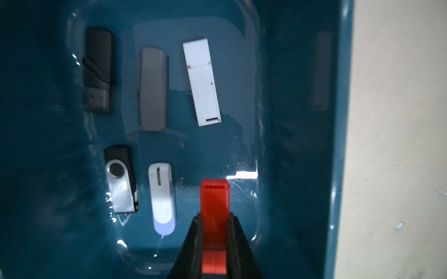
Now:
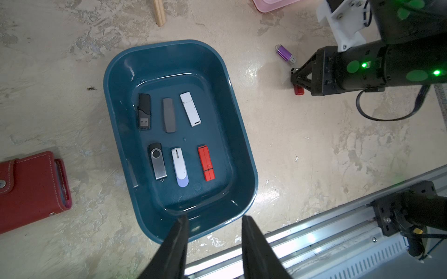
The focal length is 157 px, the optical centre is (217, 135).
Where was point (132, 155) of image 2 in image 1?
[47, 182]
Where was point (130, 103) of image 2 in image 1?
[65, 47]
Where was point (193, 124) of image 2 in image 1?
[202, 121]
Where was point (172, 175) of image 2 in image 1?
[147, 209]
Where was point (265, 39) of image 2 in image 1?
out of view
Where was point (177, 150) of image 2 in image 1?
[159, 168]
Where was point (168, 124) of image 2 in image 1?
[148, 114]
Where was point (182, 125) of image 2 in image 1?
[179, 119]
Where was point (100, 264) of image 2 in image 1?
out of view
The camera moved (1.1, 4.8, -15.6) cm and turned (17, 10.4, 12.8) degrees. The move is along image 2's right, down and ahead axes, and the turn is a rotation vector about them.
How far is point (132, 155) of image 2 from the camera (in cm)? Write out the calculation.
Match in image 1: (47, 182)
Lens distortion: small
With the camera's turn undone = (47, 182) rotated by (-17, -10.4, -12.8) degrees = (-58, 332)
Shift in x = -58 - 132 = -190 px
Pixels from centre = -58 - 217 = -275 px
Depth = (focal length * move right - pixels from centre * move ahead) / shift = (157 * 1.1 - (-275) * (-15.6)) / (-190) = (172.7 - 4290) / (-190) = -4117.3 / (-190) = 21.7 cm
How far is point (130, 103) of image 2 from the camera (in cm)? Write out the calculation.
Match in image 1: (65, 47)
Lens distortion: small
With the camera's turn undone = (65, 47) rotated by (-17, -10.4, -12.8) degrees = (3, 130)
Shift in x = 3 - 130 = -127 px
Pixels from centre = 3 - 217 = -214 px
Depth = (focal length * move right - pixels from centre * move ahead) / shift = (157 * 1.1 - (-214) * (-15.6)) / (-127) = (172.7 - 3338.4) / (-127) = -3165.7 / (-127) = 24.9 cm
